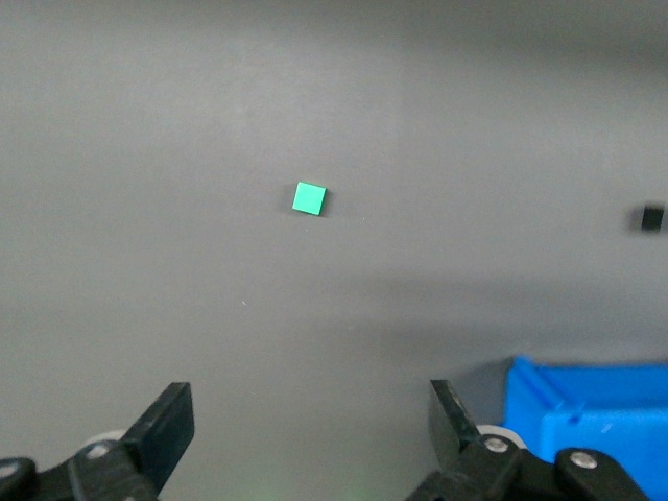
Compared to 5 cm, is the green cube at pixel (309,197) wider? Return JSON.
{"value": false}
